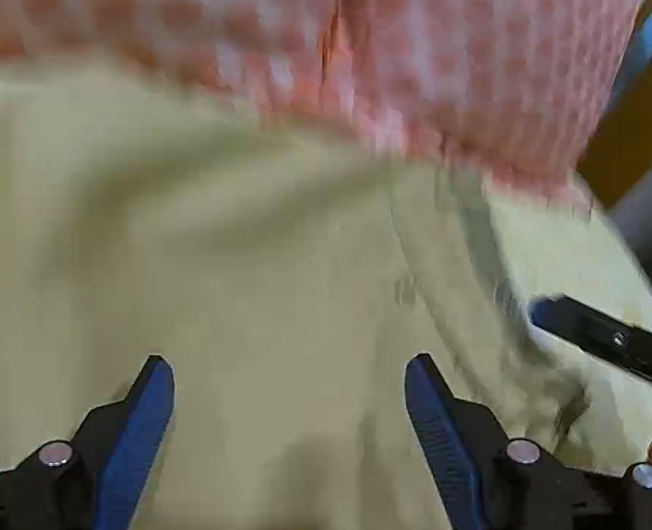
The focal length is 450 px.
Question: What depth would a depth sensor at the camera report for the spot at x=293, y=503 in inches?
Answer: approximately 6.0 inches

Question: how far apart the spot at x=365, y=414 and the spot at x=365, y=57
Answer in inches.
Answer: approximately 12.9 inches

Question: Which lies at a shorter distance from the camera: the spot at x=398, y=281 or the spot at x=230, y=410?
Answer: the spot at x=230, y=410

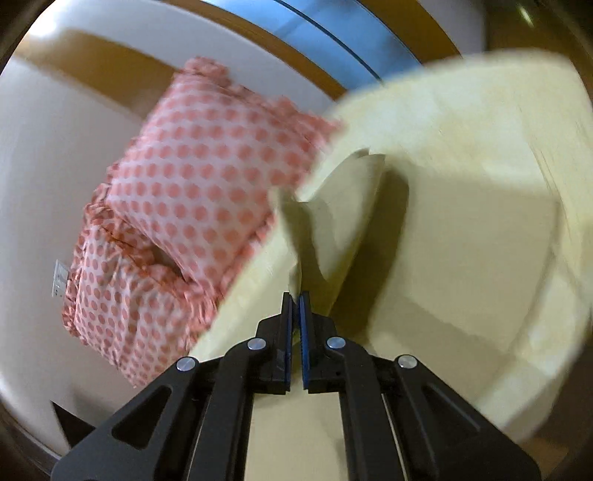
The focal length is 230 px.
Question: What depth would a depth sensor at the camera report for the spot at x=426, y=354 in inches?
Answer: approximately 3.8 inches

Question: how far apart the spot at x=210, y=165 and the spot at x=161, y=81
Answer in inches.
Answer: approximately 14.0 inches

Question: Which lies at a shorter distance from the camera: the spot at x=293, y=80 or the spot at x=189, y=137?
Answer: the spot at x=189, y=137

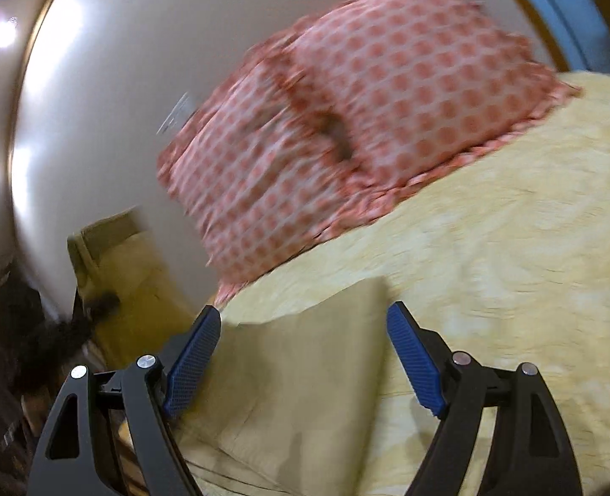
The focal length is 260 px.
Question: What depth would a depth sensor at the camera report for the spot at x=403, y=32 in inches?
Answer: approximately 11.4 inches

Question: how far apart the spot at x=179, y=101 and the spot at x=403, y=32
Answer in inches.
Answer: approximately 23.3 inches

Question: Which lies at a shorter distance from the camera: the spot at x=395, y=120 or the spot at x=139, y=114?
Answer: the spot at x=395, y=120

